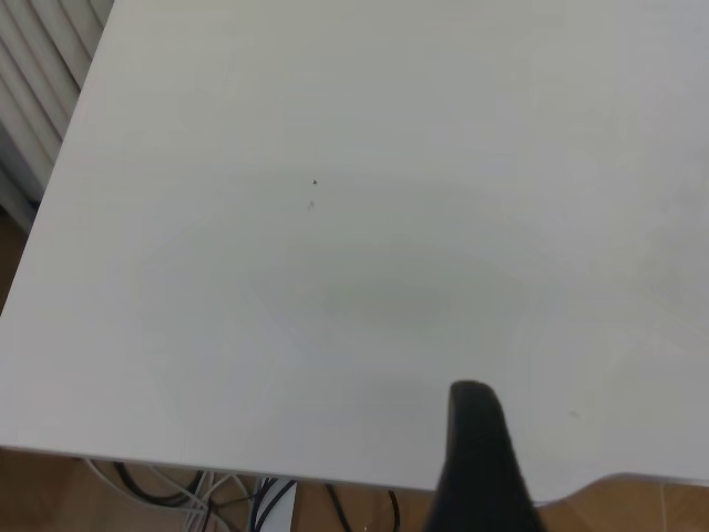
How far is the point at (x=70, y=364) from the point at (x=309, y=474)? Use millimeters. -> The distance is about 190 mm.
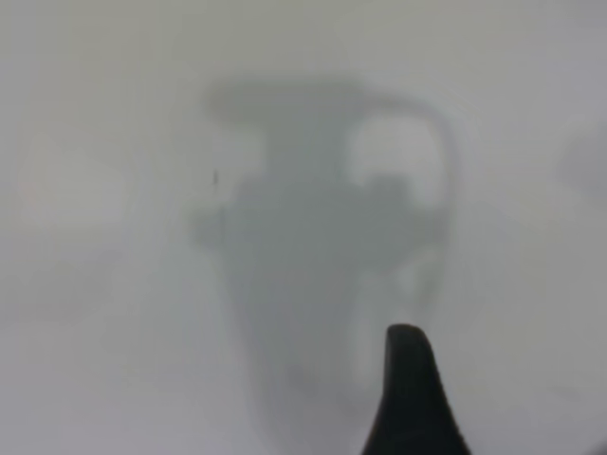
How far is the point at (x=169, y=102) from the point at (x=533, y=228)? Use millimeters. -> The distance is about 246 mm.
